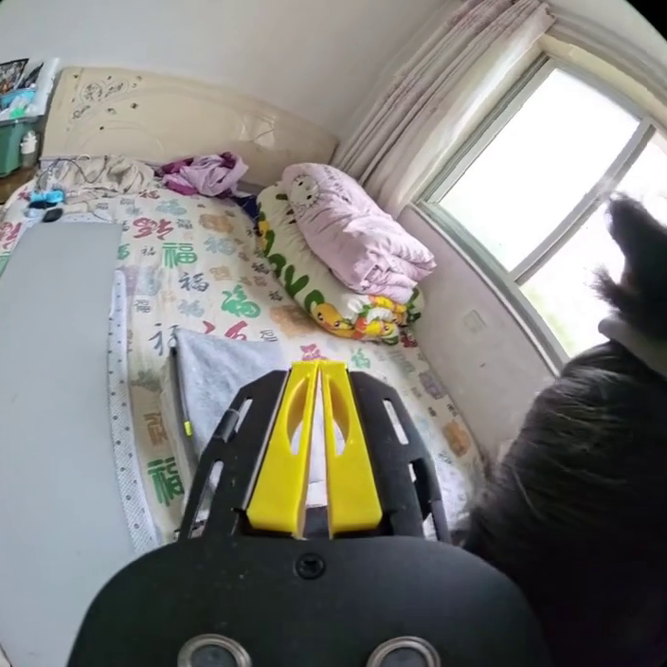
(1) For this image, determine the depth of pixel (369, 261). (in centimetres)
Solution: Maybe 107.4 cm.
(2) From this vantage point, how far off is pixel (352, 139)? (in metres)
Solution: About 1.643 m from the camera.
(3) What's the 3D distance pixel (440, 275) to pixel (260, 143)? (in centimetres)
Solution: Looks like 156.8 cm.
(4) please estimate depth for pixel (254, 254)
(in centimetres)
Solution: I'd estimate 132.5 cm.
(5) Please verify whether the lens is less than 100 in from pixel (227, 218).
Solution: yes
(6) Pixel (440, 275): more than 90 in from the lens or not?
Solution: no
